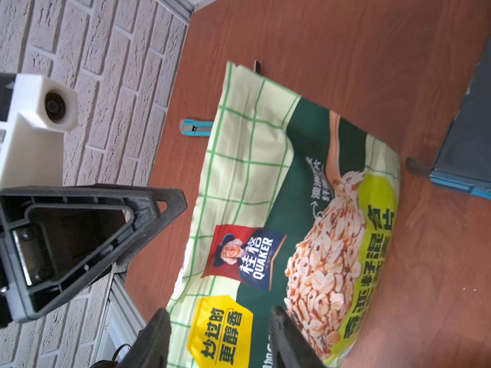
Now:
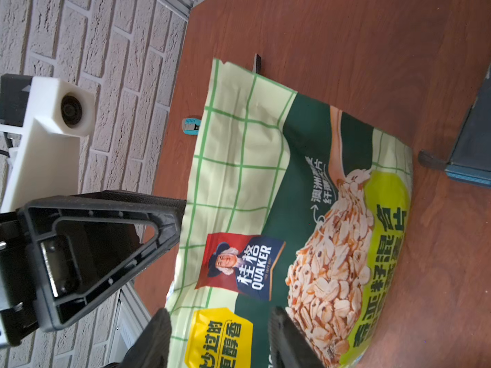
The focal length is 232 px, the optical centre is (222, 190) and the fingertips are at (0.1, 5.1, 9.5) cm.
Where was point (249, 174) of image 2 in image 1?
[256, 169]
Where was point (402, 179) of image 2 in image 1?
[391, 183]
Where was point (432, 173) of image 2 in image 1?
[418, 178]
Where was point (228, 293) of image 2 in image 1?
[231, 281]
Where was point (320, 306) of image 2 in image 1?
[317, 298]
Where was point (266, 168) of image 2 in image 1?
[271, 165]
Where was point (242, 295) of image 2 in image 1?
[243, 284]
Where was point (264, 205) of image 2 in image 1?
[268, 200]
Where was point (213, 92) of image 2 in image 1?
[226, 92]
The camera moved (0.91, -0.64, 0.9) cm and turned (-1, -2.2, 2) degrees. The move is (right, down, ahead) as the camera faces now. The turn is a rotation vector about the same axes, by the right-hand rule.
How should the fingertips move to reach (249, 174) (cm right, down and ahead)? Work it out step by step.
Same point in image 1: (256, 169)
Lens distortion: small
Corrected for the turn = (256, 169) rotated by (1, 2.2, -2) degrees = (264, 163)
Disparity in x = 264 - 249 = 15 px
Pixels from centre = 264 - 222 = 42 px
Depth = (focal length · move right - pixels from centre · move ahead) / disparity = (232 · 0.91 - 42 · 0.9) / 15 = (211.12 - 37.8) / 15 = 173.32 / 15 = 11.6 cm
Right of the camera = (x - centre x) · depth / focal length = (249 - 222) · 11.6 / 232 = 1.3 cm
Down from the camera = (y - centre y) · depth / focal length = (174 - 190) · 11.6 / 232 = -0.8 cm
Offset = (right, down, depth) - fingertips = (1.3, -0.8, 11.6) - (0.1, 5.1, 9.5) = (1.2, -5.9, 2.1) cm
Between the fingers? no
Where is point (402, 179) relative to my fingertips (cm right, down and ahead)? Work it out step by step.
Same point in image 1: (391, 183)
Lens distortion: small
Corrected for the turn = (391, 183) rotated by (1, 2.2, -2) degrees = (405, 172)
Disparity in y = 172 - 179 = -7 px, too small to triangulate
Depth by eye ≈ 17.7 cm
Right of the camera ≈ 13.9 cm
Down from the camera ≈ -0.8 cm
Offset = (right, down, depth) - fingertips = (13.9, -0.8, 17.7) - (0.1, 5.1, 9.5) = (13.8, -5.9, 8.2) cm
Between the fingers? no
